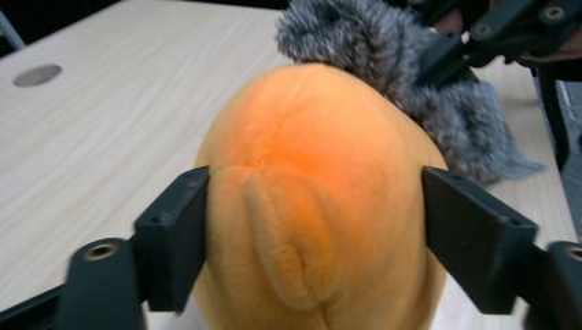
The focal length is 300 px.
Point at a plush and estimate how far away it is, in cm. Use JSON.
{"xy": [323, 158], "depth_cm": 8.0}
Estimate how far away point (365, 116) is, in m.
0.09
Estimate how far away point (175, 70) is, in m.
0.34
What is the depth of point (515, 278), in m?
0.07
